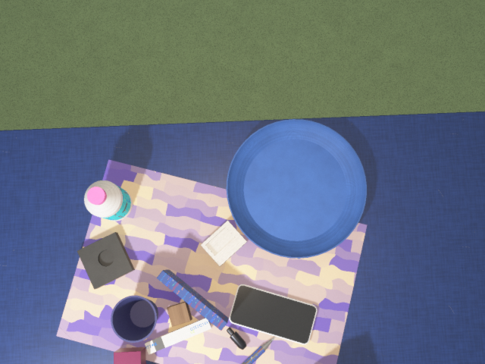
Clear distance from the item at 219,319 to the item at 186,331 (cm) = 0.5 cm
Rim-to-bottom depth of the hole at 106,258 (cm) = 0.8 cm
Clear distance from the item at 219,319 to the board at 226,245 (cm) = 6.4 cm
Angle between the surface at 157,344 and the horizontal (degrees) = 1 degree
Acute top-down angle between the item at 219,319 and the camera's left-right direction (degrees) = 38 degrees
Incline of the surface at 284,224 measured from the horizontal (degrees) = 0 degrees
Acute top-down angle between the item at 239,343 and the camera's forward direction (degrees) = 41 degrees
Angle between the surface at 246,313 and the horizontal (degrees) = 0 degrees
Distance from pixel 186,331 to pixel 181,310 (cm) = 4.2 cm
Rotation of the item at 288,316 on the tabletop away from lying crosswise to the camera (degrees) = 16 degrees
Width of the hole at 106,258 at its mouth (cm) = 3.1 cm
